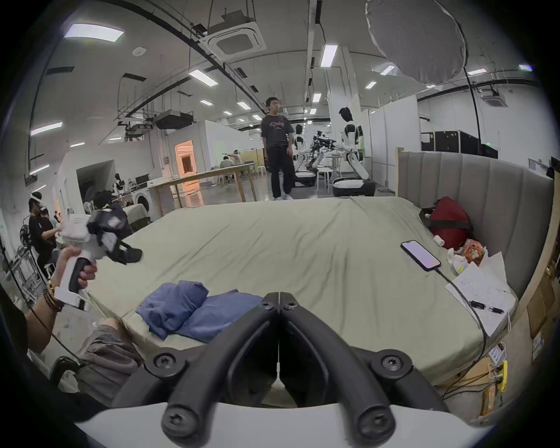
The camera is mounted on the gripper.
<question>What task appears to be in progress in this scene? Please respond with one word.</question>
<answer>Folding</answer>
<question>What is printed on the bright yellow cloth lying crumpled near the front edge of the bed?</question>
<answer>The cloth is blue, not yellow.</answer>
<question>Estimate the distance from the camera to the phone at (x=418, y=254).</question>
<answer>41.7 centimeters</answer>
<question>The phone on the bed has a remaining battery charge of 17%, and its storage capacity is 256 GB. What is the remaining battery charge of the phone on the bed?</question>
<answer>The remaining battery charge of the phone is 17%.</answer>
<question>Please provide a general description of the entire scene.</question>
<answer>The photo shows a large indoor workspace with a bed in the foreground, covered with a pale green sheet and holding a crumpled cloth, a phone, a bag and some papers. A person in dark clothing stands beyond the bed, and a hand at the left holds a white and black gripper device. Robotic equipment, tables and ceiling lights are visible in the background.</answer>
